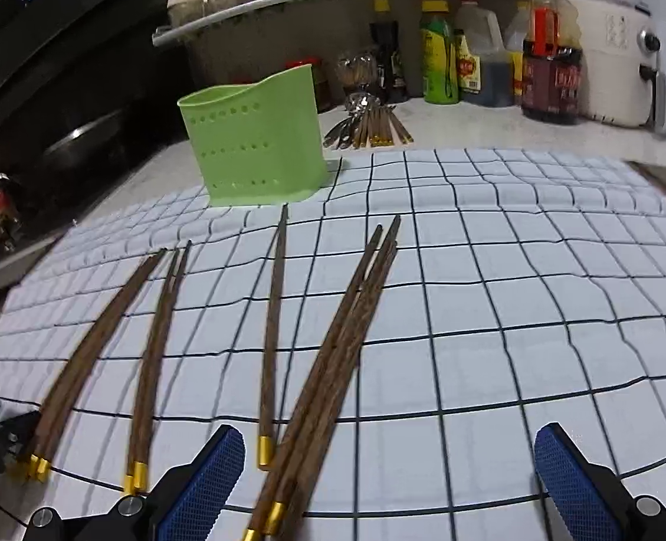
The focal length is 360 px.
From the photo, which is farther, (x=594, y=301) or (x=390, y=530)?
(x=594, y=301)

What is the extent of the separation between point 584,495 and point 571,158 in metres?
0.458

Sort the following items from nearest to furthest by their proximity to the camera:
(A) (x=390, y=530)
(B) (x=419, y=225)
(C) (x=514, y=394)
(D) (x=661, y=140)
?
(A) (x=390, y=530), (C) (x=514, y=394), (B) (x=419, y=225), (D) (x=661, y=140)

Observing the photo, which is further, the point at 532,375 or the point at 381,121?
the point at 381,121

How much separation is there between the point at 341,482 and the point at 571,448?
9.7 cm

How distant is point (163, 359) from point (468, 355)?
19.0 cm

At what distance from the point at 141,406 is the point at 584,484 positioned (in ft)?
0.717

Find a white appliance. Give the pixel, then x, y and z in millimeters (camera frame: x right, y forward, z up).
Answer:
(614,61), at (495, 447, 432)

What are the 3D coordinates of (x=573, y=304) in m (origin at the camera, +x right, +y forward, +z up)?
(0.145, 0.185, -0.016)

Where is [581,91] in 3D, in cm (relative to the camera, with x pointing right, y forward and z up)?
(46.1, 53.0, 38.1)

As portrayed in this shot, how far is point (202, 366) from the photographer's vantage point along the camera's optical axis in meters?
0.208

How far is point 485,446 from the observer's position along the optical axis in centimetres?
13.4

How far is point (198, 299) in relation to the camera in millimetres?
266

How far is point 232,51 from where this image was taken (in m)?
0.735

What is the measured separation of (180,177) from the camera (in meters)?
0.587

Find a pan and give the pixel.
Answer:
(72, 144)

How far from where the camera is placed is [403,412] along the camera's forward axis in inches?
6.21

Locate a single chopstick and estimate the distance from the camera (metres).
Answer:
[272,333], 0.216 metres

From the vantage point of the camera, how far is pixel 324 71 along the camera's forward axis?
73.3 centimetres

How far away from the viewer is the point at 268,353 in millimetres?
202
